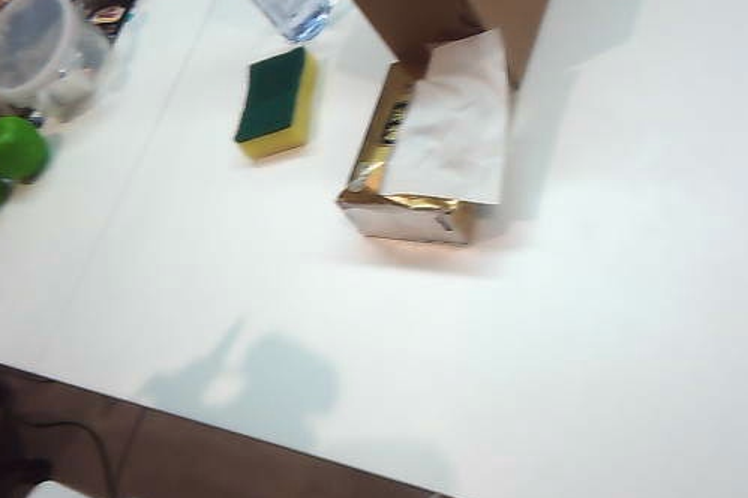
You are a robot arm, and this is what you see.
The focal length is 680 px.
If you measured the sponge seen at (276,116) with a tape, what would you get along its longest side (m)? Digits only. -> 0.108
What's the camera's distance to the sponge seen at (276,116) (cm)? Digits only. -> 66.4
